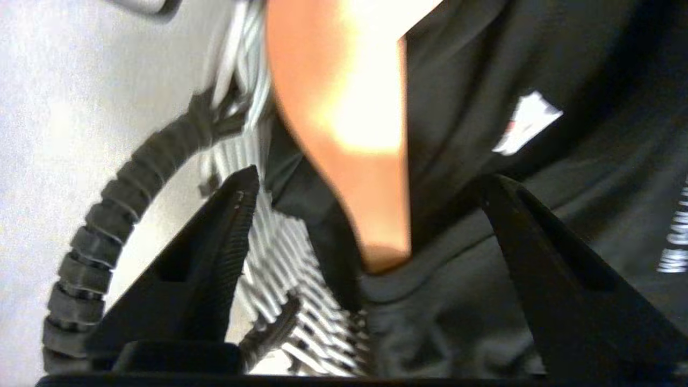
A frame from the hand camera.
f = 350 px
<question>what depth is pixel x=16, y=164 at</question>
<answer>The camera is 43.8 cm from pixel x=16, y=164.</answer>
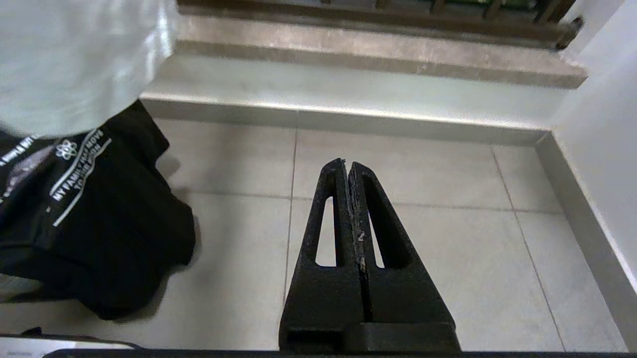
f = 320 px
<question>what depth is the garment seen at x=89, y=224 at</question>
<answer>The camera is 39.8 cm from the garment seen at x=89, y=224.</answer>
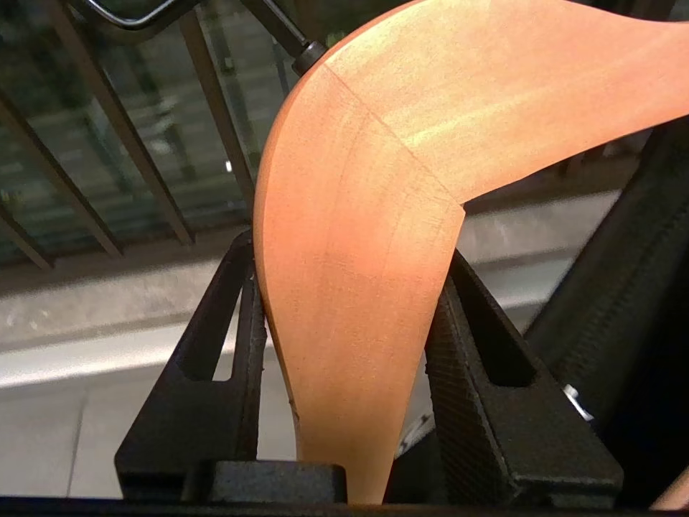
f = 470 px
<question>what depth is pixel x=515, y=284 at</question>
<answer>The camera is 80.1 cm from pixel x=515, y=284.</answer>
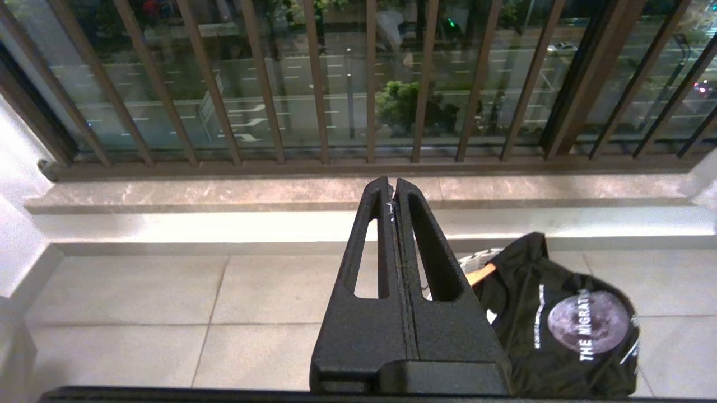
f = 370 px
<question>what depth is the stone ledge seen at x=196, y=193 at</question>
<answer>The camera is 102.4 cm from the stone ledge seen at x=196, y=193.</answer>
